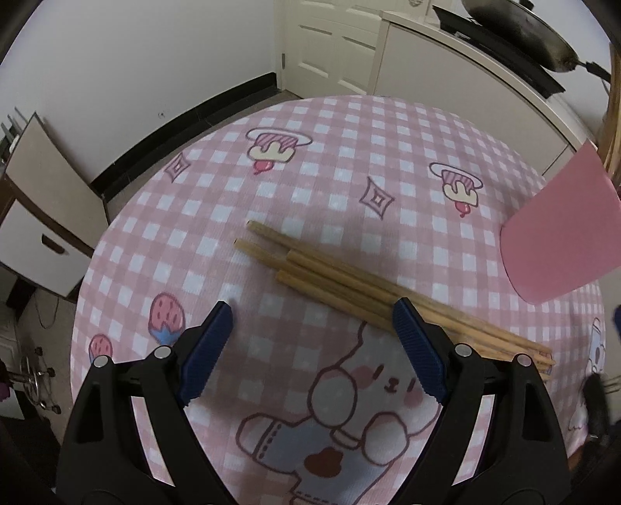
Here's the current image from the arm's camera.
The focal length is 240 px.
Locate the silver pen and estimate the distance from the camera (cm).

no silver pen in view

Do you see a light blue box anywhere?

no

